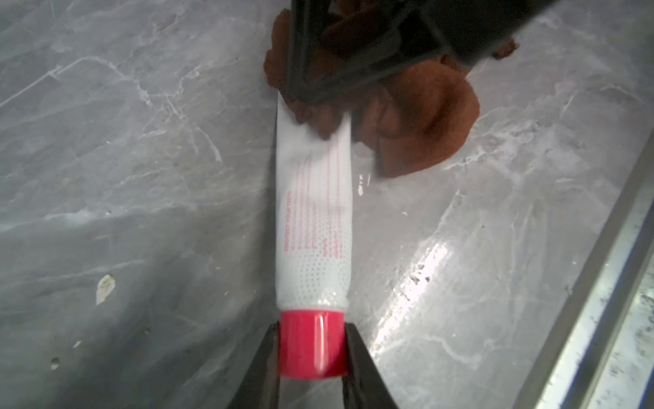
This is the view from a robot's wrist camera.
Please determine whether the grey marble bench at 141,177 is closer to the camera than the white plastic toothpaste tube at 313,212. no
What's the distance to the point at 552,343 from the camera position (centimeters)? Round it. I'd estimate 12 centimeters.
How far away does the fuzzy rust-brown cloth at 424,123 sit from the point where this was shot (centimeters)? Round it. About 12 centimeters.
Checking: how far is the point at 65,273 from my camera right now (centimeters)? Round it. About 12 centimeters.
